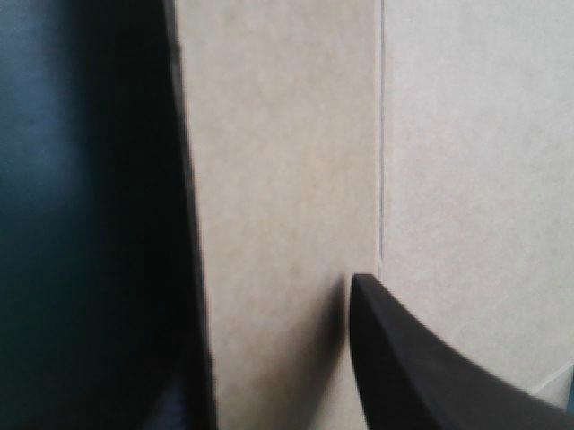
Any board in view?
Yes
distance camera the surface at [204, 144]
Depth: 69 millimeters.
Would you say the surface at [301, 105] is behind the surface at [363, 171], depth-wise, from the camera's view?
No
